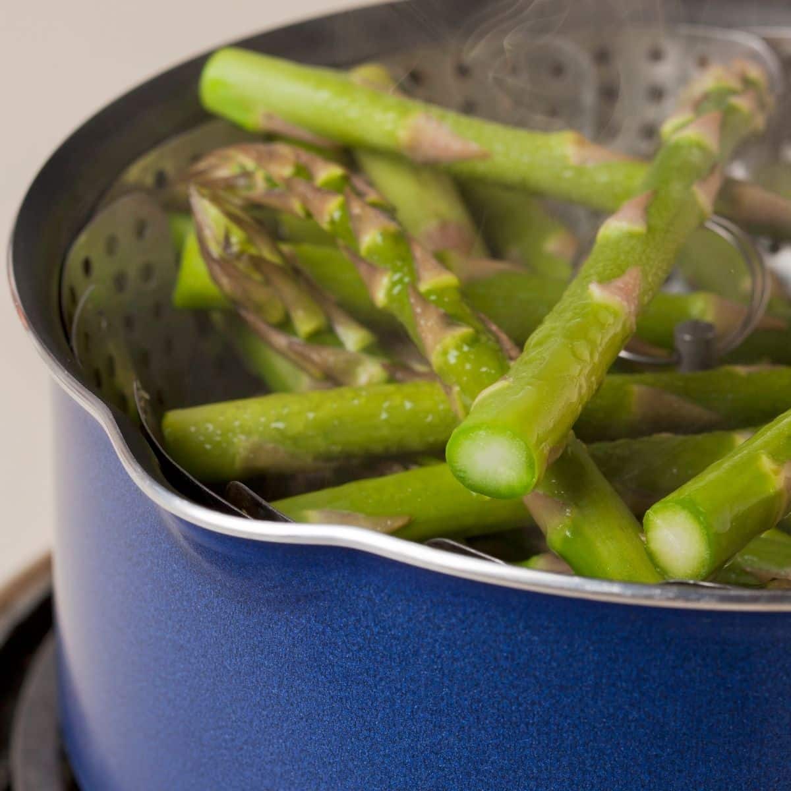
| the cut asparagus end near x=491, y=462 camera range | 0.242 metres |
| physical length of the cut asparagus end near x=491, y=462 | 0.014 metres |
